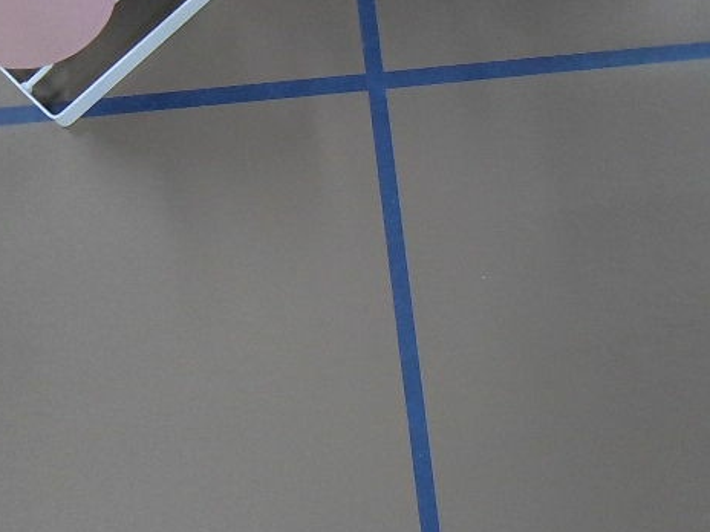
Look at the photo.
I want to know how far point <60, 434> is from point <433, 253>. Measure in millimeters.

218 mm

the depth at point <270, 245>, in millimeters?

384 mm

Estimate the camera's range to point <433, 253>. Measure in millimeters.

385 mm

